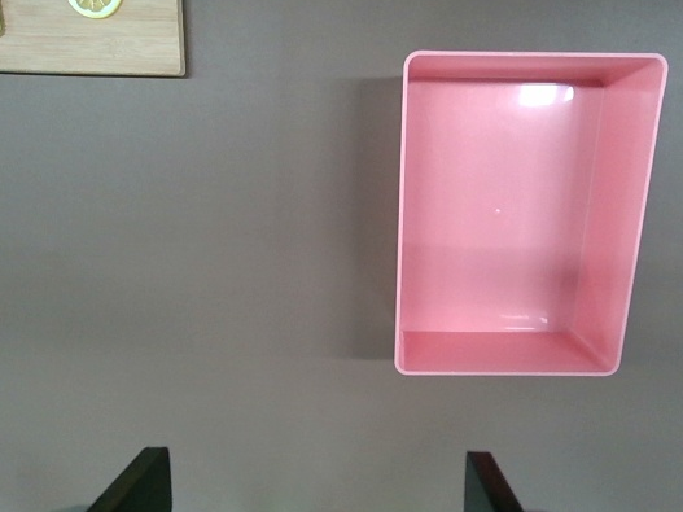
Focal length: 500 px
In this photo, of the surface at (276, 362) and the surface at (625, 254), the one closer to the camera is the surface at (625, 254).
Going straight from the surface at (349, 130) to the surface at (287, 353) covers 28.4cm.
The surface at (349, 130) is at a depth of 57.2cm.
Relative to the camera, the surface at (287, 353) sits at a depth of 63.6cm.
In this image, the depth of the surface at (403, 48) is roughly 55.1cm.
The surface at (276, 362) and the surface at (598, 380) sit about 41.6cm from each other.
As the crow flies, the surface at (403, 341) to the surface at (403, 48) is 32.8cm.
